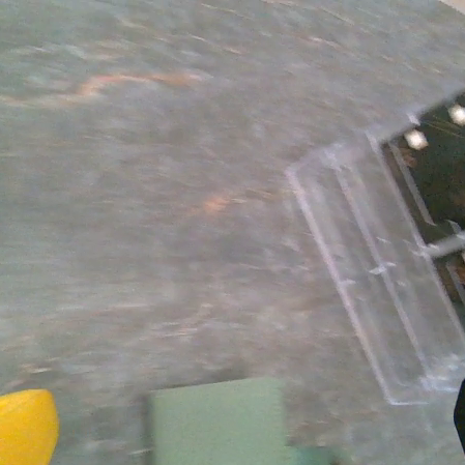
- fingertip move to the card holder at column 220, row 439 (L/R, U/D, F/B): left by 2.1 cm / down by 13.9 cm / forward by 10.1 cm
